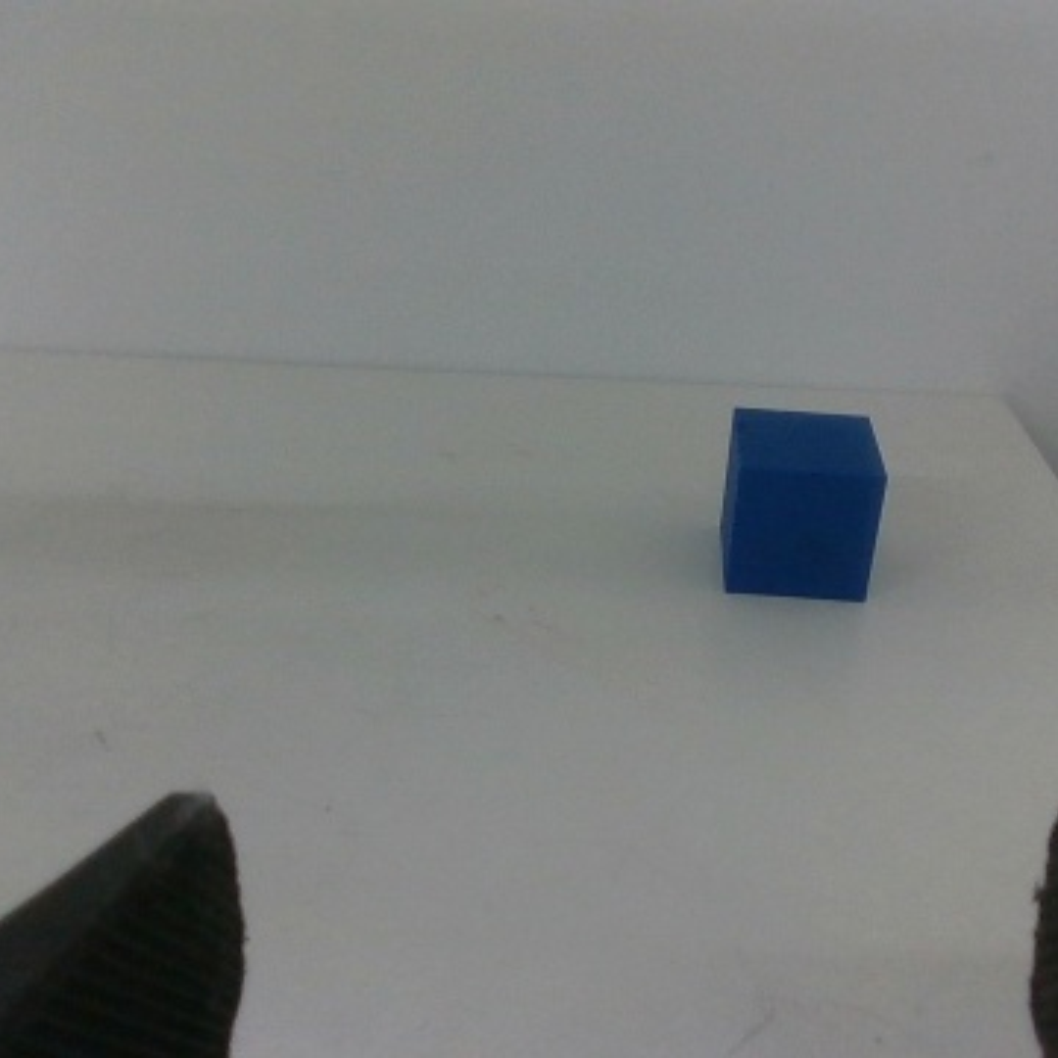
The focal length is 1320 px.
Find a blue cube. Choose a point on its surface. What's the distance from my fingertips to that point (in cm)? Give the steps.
Where the fingertips would meet: pixel (638, 894), depth ≈ 11.9 cm
Blue cube: pixel (803, 504), depth ≈ 45.1 cm
Ahead = object depth − fingertip depth = 45.1 − 11.9 = 33.2 cm
Right of the fingertips ≈ 7.7 cm
Down from the fingertips ≈ -4.3 cm
Distance = √(ahead² + right² + down²) = √(33.2² + 7.7² + (-4.3)²) = 34.4 cm
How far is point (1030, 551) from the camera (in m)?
0.510
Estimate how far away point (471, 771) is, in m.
0.379
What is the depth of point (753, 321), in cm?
63.4
